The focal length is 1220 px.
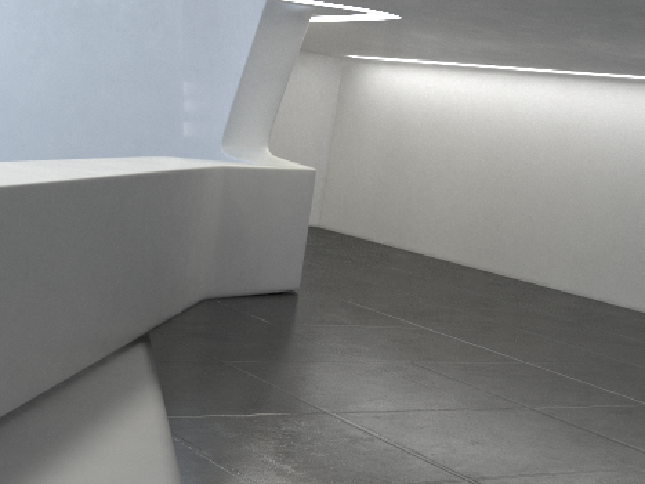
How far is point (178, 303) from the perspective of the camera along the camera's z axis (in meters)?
13.9

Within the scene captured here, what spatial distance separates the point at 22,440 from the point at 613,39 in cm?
912

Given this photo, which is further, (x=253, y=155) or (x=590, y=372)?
(x=253, y=155)

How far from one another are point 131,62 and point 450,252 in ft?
24.5

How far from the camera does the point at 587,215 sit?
854 inches

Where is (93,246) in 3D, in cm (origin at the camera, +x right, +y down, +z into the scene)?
(-193, 4, 1031)

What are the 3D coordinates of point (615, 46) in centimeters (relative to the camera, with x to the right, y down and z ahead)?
(374, -249, 1553)

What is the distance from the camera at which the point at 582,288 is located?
21716mm

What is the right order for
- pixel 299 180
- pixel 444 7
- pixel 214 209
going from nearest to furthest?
pixel 444 7, pixel 214 209, pixel 299 180

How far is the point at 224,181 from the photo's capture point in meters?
15.2

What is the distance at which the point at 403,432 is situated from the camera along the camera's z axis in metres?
10.1

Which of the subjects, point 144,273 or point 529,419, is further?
point 144,273

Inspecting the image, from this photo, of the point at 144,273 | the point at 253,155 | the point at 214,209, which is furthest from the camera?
the point at 253,155

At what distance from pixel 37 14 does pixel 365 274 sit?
25.4ft

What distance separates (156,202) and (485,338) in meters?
5.22

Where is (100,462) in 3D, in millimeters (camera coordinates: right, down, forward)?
(-1502, 1479, 8420)

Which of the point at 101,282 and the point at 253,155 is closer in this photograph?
the point at 101,282

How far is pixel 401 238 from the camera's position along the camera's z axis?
83.7ft

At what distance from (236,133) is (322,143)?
351 inches

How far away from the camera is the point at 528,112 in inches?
901

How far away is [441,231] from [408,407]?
45.2 ft

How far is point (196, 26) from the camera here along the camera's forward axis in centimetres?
1985

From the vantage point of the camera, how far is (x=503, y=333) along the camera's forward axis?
633 inches
